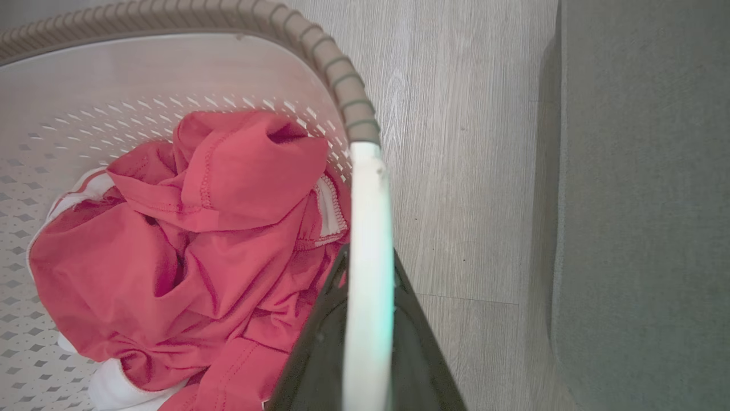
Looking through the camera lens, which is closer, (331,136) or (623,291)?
(331,136)

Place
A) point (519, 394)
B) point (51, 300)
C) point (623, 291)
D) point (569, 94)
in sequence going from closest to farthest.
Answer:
point (51, 300), point (623, 291), point (569, 94), point (519, 394)

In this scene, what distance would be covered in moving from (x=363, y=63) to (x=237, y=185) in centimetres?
44.0

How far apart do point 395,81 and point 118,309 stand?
0.470 m

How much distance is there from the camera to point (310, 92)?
0.134 m

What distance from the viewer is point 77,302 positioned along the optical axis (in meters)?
0.182

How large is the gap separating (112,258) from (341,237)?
5.88 inches

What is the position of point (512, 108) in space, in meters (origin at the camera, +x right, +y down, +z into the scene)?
(0.242, -0.157, 0.456)

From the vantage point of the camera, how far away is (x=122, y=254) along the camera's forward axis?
0.179 m

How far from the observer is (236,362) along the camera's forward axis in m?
0.169

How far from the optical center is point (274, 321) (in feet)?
0.580

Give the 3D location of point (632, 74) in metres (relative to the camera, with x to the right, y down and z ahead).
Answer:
(0.205, -0.099, 0.207)

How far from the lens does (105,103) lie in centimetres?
16.6

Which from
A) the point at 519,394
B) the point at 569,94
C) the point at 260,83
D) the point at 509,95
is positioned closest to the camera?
the point at 260,83

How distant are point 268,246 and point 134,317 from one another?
3.74 inches

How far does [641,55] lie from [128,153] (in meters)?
0.379

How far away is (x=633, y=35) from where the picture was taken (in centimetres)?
20.6

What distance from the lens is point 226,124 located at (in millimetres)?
154

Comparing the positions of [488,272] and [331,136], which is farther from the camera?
[488,272]

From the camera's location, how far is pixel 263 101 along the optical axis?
15.4 cm

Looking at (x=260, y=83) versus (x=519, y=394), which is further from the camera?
(x=519, y=394)

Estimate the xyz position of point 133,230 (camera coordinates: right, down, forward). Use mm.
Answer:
(-152, 17, 183)

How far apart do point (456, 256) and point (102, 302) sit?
406mm
